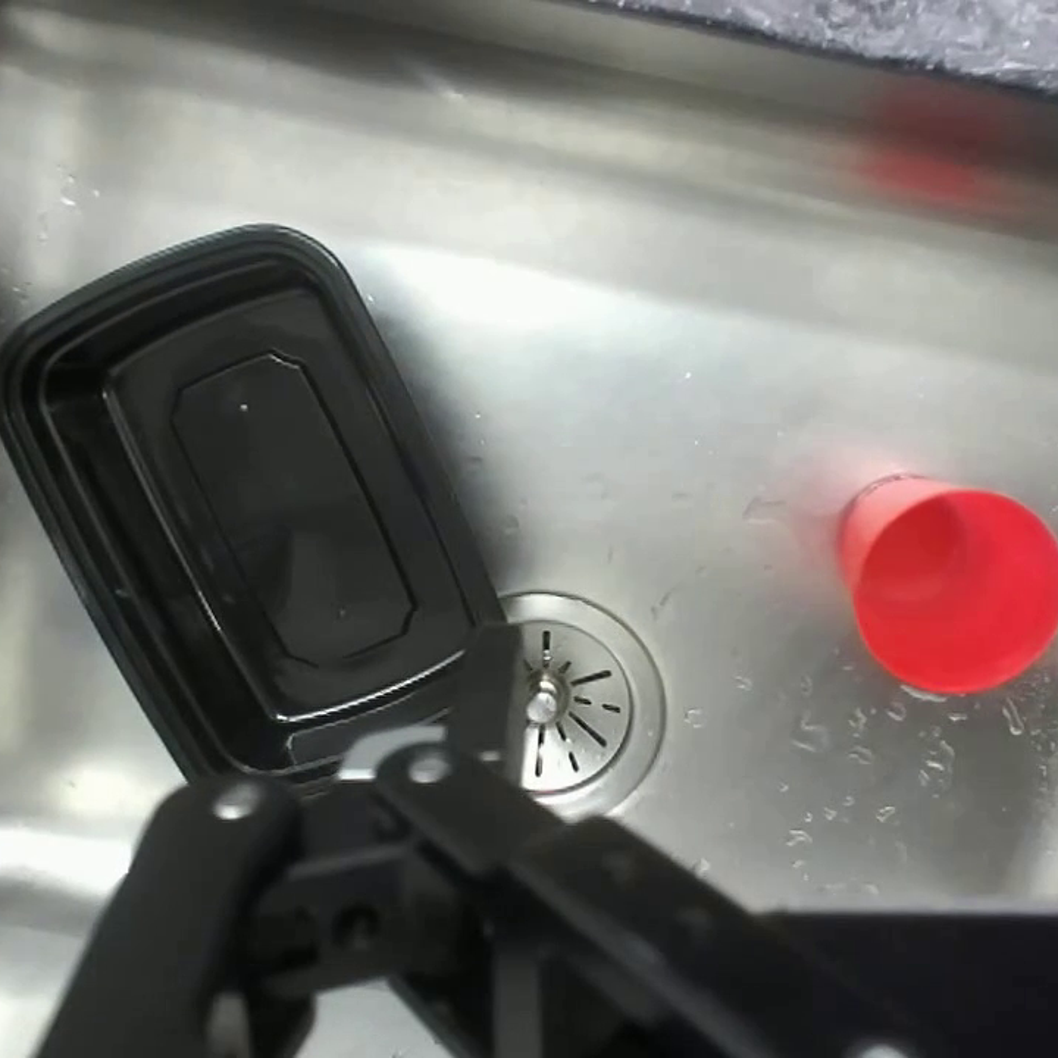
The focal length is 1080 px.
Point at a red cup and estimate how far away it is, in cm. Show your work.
Position in the image: (955, 588)
Edges: (927, 691), (968, 488)
Apparent span = √((968 − 927)² + (691 − 488)²) = 207 px
True span ≈ 7.5 cm
Distance = focal length × true span ÷ apparent span = 1080 × 7.5 ÷ 207 = 39.1 cm
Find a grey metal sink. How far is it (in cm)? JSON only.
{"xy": [639, 369], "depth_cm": 44.4}
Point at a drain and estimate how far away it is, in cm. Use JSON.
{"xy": [573, 706], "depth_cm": 48.2}
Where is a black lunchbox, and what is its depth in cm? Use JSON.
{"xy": [287, 501], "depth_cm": 45.7}
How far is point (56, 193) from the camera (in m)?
0.433
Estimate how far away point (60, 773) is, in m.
0.498
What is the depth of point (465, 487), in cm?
45.7
